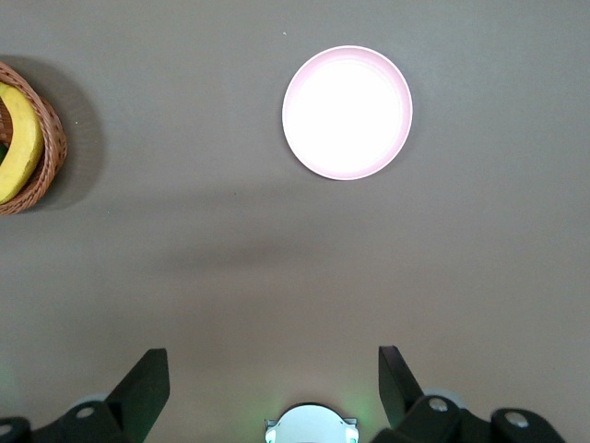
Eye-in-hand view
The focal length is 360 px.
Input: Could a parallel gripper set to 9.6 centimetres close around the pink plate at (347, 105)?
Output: no
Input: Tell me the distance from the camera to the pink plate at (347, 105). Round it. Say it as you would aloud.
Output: fifty-five centimetres
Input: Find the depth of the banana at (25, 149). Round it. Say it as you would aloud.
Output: fifty-five centimetres
